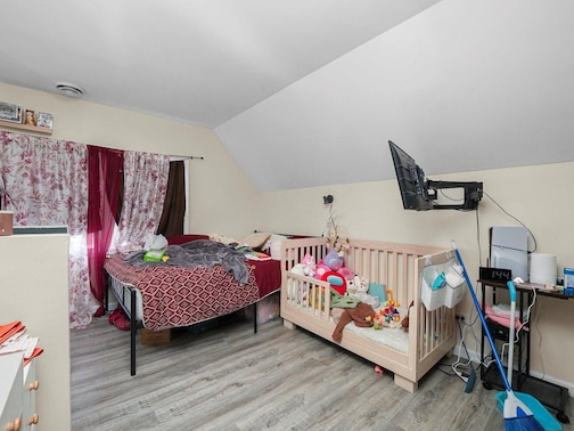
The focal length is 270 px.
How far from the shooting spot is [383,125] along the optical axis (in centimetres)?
246

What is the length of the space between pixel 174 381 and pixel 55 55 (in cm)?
279

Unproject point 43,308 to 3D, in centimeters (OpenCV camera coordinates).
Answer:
(-105, 40, 116)

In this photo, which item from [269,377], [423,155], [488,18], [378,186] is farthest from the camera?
[378,186]

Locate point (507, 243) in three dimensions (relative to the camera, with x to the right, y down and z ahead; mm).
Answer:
(1652, 209, 2014)

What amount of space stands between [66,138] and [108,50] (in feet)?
4.81

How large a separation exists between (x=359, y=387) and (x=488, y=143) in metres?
2.07

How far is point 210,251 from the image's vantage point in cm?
311

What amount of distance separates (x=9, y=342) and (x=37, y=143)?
272 centimetres

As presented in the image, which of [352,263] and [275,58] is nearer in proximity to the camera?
[275,58]

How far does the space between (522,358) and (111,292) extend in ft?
13.6

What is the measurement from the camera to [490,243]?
2101mm

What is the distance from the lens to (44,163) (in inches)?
112

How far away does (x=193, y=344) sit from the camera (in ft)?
8.22

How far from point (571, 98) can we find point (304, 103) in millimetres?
1967

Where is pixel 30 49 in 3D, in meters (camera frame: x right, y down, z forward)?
(-2.07, -1.34, 2.14)

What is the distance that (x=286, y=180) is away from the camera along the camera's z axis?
3985mm

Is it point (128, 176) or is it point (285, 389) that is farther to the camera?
point (128, 176)

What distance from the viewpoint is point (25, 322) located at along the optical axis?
113 centimetres

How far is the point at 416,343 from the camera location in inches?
71.6

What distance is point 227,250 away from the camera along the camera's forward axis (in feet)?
10.2

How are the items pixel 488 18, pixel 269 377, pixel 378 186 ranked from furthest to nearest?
pixel 378 186 → pixel 269 377 → pixel 488 18

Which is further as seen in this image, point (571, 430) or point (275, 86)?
point (275, 86)
